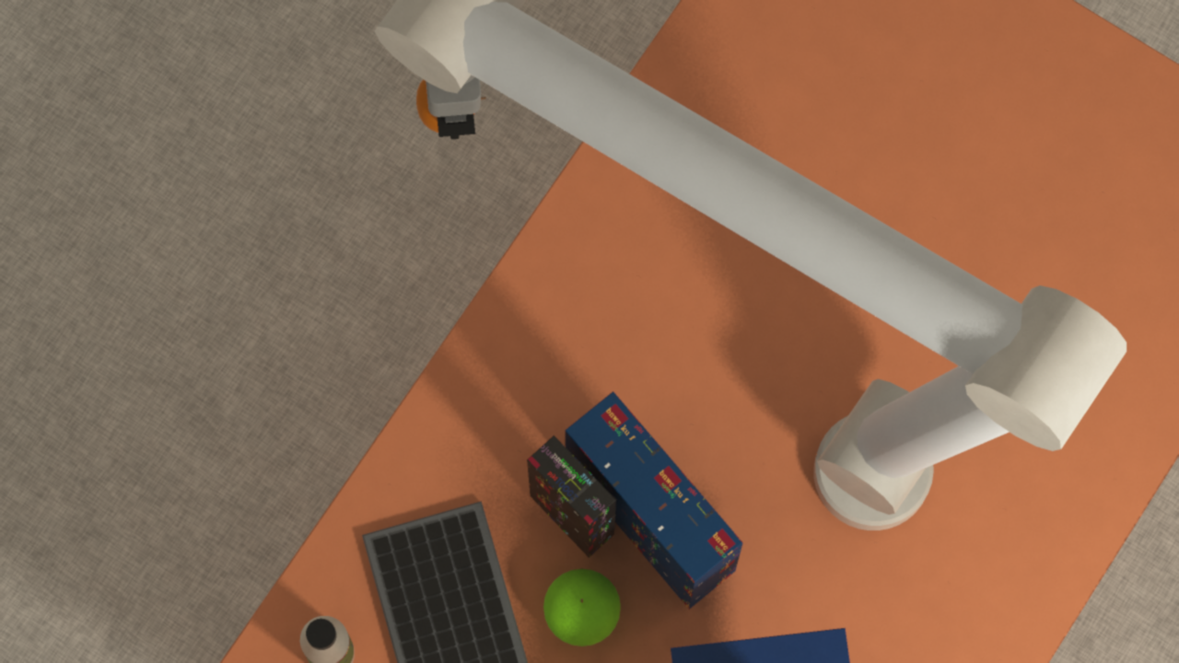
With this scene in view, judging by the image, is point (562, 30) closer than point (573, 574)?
No

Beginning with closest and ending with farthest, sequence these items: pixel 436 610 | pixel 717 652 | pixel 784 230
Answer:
pixel 784 230 < pixel 717 652 < pixel 436 610

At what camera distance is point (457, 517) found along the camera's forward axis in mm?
3244

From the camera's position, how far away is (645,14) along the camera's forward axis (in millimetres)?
4055

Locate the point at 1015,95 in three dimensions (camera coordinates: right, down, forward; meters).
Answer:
(0.465, -0.258, 3.379)

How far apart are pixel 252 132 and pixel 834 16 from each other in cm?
93.8

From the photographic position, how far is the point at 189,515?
3888 millimetres

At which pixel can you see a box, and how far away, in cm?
(571,496), 307.8 cm

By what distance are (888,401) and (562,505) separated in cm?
34.5

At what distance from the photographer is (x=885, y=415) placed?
2998 millimetres

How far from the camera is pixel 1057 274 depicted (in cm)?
332.8

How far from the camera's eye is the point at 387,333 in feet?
12.950

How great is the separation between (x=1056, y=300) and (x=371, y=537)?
0.951m

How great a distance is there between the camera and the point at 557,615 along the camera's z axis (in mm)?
3171

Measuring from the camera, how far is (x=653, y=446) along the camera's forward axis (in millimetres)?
3112

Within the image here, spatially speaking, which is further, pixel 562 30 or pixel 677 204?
pixel 562 30

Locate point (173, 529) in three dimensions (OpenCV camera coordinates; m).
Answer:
(-0.521, 0.249, 3.883)

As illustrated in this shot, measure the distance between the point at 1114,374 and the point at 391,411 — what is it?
1.022m
